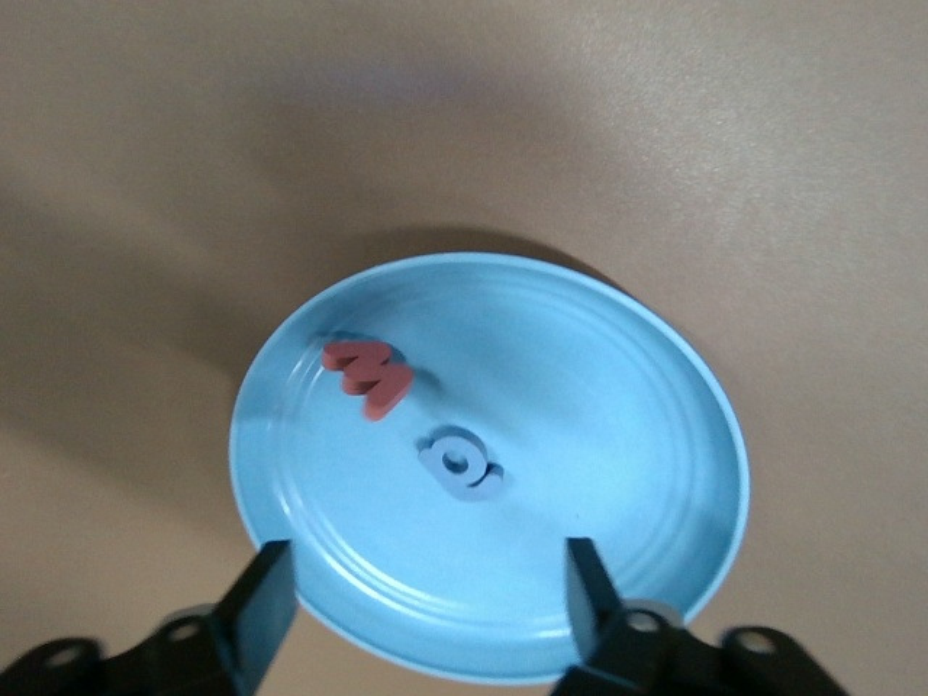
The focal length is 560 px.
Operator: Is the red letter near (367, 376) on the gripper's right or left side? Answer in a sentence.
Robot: For alignment with the red letter near (367, 376), the direction of travel is left.
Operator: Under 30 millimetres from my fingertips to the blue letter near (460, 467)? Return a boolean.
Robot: false
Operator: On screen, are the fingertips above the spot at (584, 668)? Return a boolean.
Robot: True.
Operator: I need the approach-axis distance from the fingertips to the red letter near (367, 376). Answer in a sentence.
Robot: The gripper's remaining advance to be level with the red letter near (367, 376) is 47 millimetres.
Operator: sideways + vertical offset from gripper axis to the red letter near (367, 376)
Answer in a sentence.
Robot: In the gripper frame, pointing the fingers straight at the red letter near (367, 376) calls for a shift of 25 millimetres to the left and 45 millimetres up.
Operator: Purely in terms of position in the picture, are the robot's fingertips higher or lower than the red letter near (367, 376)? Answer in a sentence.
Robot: The robot's fingertips are lower in the picture.
